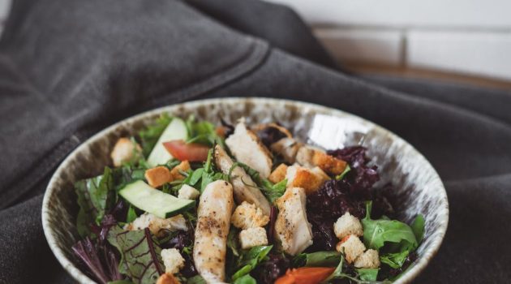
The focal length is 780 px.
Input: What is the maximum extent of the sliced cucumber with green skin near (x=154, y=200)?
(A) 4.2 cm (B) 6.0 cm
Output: (A)
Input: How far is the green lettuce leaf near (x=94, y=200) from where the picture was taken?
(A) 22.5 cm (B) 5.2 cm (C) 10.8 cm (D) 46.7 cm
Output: (D)
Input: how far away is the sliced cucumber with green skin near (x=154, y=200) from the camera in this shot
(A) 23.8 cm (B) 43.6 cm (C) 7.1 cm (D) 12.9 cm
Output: (B)
